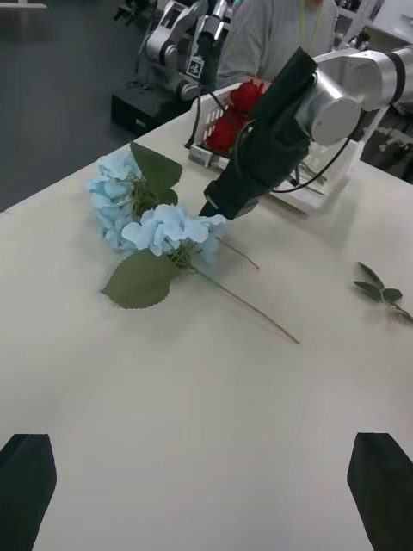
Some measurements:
Query: For this image, is the red flowers at (239, 111) less than 1000 mm away from the camera?
(A) No (B) Yes
Result: B
Query: Next: the blue flowers at (145, 219) or point (222, 157), which is closer to the camera?
(A) point (222, 157) (B) the blue flowers at (145, 219)
Result: B
Query: How far apart, point to point, are the red flowers at (239, 111) and the blue flowers at (145, 219)?
(A) 506 mm (B) 969 mm (C) 264 mm (D) 1855 mm
Result: A
Query: what depth is point (48, 262) at
(A) 129 mm (B) 245 mm (C) 466 mm
Result: C
Query: Using depth, how far is point (86, 115) from point (222, 157)?
(A) 2021 mm (B) 944 mm (C) 2957 mm (D) 1381 mm
Result: A
Query: what is distance of point (199, 368) to the camera
(A) 265 mm (B) 418 mm (C) 167 mm
Result: B
Query: Can you tell how far point (90, 148) is from the camera?
(A) 2094 mm (B) 1294 mm (C) 800 mm
Result: A
Query: Point (116, 146) from point (48, 262), distance?
(A) 975 mm (B) 7650 mm (C) 3849 mm (D) 1937 mm
Result: D
